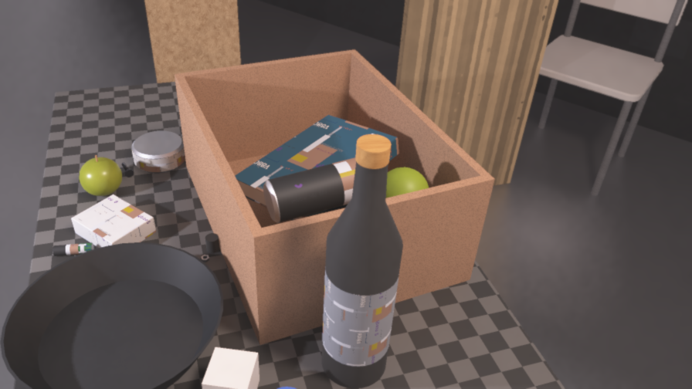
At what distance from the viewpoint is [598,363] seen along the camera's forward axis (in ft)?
5.791

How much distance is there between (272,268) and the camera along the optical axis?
25.47 inches

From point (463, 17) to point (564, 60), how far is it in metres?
0.661

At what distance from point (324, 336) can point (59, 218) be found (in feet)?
1.554

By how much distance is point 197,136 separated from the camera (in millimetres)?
818

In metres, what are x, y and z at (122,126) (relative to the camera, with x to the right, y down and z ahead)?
(-0.409, -0.124, 1.092)

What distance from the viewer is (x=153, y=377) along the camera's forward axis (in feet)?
2.182

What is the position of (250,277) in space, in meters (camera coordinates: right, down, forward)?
(-0.108, 0.094, 0.674)

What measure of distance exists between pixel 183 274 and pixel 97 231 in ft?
0.488

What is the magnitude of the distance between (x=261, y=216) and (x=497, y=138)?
5.260ft

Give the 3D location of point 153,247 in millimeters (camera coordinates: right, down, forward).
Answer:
(-251, 69, 778)

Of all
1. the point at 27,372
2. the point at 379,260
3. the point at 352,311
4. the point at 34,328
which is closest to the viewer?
the point at 379,260

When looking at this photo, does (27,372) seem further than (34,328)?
No

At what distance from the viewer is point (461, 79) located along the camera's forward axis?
6.876 ft

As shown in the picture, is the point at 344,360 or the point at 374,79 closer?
the point at 344,360

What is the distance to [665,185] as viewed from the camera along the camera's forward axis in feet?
8.307

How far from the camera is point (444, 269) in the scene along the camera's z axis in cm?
78.1

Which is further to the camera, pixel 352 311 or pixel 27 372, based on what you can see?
pixel 27 372

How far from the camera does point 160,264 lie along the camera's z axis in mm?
779

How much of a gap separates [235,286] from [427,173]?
12.04 inches

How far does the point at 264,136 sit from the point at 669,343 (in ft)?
4.961

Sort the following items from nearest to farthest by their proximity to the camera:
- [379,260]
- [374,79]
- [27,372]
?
[379,260] < [27,372] < [374,79]

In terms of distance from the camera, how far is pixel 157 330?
0.717 metres
